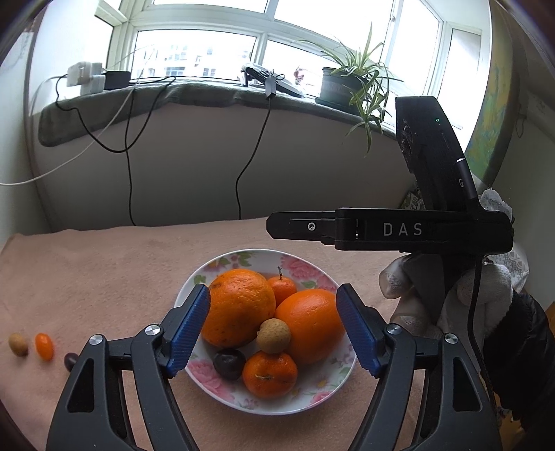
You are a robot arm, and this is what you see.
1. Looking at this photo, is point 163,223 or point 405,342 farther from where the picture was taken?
Point 163,223
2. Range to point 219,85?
0.32 metres
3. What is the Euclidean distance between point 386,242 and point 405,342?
0.04 metres
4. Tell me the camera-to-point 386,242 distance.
0.09 metres
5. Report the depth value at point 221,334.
0.14 metres
